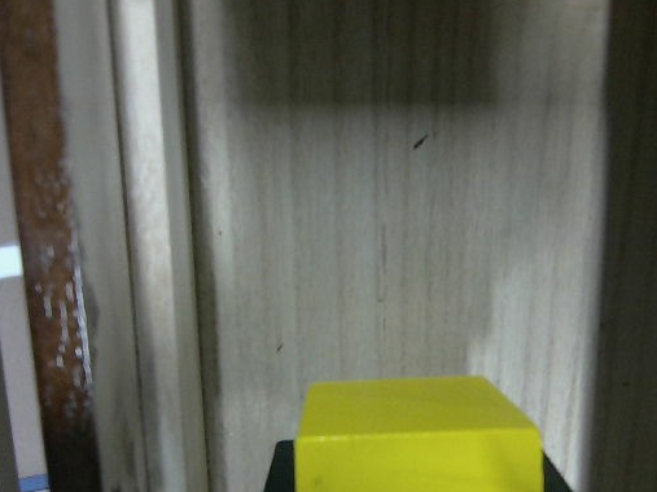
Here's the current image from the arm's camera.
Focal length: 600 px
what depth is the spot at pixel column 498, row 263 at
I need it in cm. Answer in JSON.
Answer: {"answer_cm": 19.5}
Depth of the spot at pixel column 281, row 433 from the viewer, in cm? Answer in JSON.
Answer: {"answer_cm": 19.8}
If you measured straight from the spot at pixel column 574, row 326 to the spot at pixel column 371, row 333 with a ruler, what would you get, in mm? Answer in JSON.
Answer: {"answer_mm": 72}
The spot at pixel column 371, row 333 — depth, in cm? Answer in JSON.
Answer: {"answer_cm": 19.5}
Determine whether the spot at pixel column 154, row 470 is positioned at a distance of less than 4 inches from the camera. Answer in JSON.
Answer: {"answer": false}
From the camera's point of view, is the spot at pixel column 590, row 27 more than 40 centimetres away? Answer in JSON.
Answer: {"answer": false}
